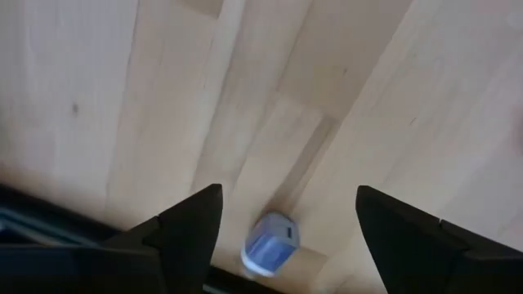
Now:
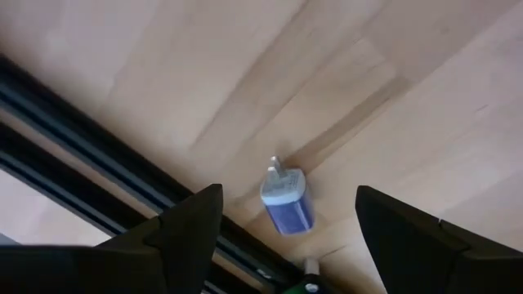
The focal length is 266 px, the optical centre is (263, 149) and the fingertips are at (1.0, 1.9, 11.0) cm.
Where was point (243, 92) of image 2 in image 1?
[205, 165]
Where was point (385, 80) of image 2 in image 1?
[316, 123]
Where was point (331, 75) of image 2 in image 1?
[269, 132]
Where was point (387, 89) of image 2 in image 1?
[322, 129]
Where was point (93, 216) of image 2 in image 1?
out of view
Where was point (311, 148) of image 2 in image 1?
[283, 192]
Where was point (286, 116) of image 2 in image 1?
[248, 173]
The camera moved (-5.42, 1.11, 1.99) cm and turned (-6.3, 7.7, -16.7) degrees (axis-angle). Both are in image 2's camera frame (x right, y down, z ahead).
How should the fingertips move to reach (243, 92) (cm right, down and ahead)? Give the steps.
Match in image 1: (205, 165)
Lens distortion: small
Without the rotation = (205, 165) rotated by (6.3, -7.7, 16.7) degrees = (168, 113)
Parallax in x = 168 - 243 = -75 px
Pixels from centre = 168 - 263 = -95 px
Depth = (focal length * move right - pixels from centre * move ahead) / parallax = (266 * (-5.42) - (-95) * 1.99) / (-75) = (-1441.72 - (-189.05)) / (-75) = -1252.67 / (-75) = 16.7 cm
Right of the camera = (x - centre x) * depth / focal length = (243 - 263) * 16.7 / 266 = -1.3 cm
Down from the camera = (y - centre y) * depth / focal length = (92 - 149) * 16.7 / 266 = -3.6 cm
Offset = (right, down, depth) - fingertips = (-1.3, -3.6, 16.7) - (1.0, 1.9, 11.0) = (-2.3, -5.5, 5.7) cm
Would closing now pinch that exact spot? no
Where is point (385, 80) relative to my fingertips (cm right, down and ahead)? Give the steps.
Match in image 1: (316, 123)
Lens distortion: small
Without the rotation = (316, 123) rotated by (6.3, -7.7, 16.7) degrees = (290, 105)
Parallax in x = 290 - 385 = -95 px
Pixels from centre = 290 - 263 = 27 px
Depth = (focal length * move right - pixels from centre * move ahead) / parallax = (266 * (-5.42) - 27 * 1.99) / (-95) = (-1441.72 - 53.73) / (-95) = -1495.45 / (-95) = 15.7 cm
Right of the camera = (x - centre x) * depth / focal length = (385 - 263) * 15.7 / 266 = 7.2 cm
Down from the camera = (y - centre y) * depth / focal length = (80 - 149) * 15.7 / 266 = -4.1 cm
Offset = (right, down, depth) - fingertips = (7.2, -4.1, 15.7) - (1.0, 1.9, 11.0) = (6.2, -6.0, 4.7) cm
Would closing now pinch that exact spot? no
